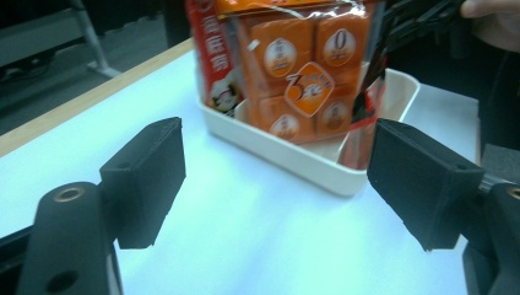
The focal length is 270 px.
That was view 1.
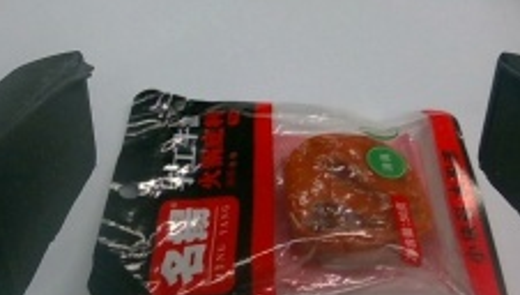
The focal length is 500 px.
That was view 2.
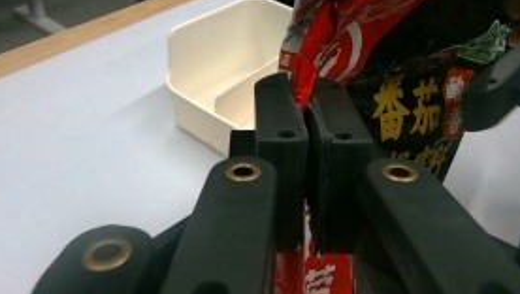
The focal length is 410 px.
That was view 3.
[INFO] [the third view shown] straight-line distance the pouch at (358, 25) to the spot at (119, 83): 38 centimetres
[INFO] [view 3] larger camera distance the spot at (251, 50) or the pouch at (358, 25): the spot at (251, 50)
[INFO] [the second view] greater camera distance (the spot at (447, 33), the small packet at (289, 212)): the spot at (447, 33)
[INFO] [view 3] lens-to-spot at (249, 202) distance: 7 centimetres
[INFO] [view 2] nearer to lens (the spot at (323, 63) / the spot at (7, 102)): the spot at (7, 102)
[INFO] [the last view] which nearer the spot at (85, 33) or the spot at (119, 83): the spot at (119, 83)
